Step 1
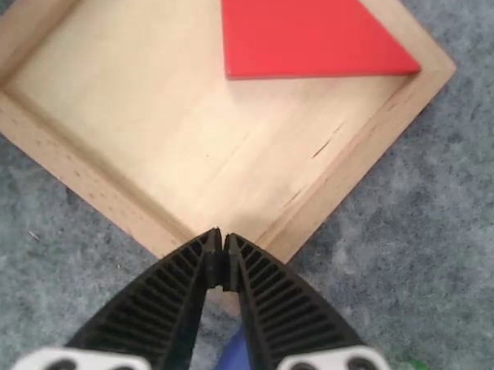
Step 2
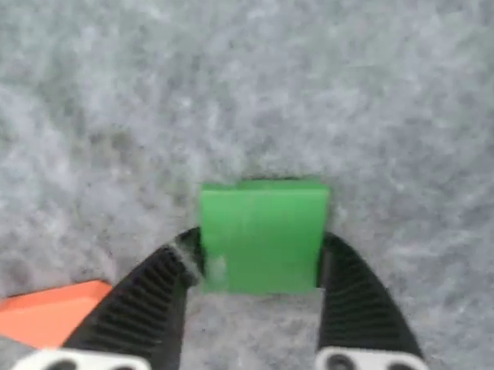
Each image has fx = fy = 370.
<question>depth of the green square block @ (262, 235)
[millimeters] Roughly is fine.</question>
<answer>around 105 millimeters</answer>
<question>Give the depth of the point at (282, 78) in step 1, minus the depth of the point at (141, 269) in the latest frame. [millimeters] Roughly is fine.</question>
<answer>28 millimeters</answer>
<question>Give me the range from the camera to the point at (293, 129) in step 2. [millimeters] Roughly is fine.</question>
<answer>around 102 millimeters</answer>
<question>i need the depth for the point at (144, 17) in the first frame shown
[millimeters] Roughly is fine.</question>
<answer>around 126 millimeters</answer>
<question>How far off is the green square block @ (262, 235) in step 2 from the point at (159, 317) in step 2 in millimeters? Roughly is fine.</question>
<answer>around 35 millimeters</answer>
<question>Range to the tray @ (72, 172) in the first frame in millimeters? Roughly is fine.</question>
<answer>around 123 millimeters</answer>
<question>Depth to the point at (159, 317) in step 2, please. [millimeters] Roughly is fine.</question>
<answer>around 90 millimeters</answer>
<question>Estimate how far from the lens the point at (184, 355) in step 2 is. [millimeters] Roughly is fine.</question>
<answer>around 143 millimeters</answer>
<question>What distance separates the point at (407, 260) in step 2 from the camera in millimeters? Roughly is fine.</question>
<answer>around 121 millimeters</answer>
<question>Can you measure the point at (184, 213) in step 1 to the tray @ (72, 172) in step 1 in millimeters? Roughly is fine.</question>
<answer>around 40 millimeters</answer>
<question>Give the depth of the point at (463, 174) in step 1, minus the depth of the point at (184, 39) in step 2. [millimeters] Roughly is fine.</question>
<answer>55 millimeters</answer>
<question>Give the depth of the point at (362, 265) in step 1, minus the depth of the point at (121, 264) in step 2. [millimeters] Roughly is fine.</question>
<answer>23 millimeters</answer>
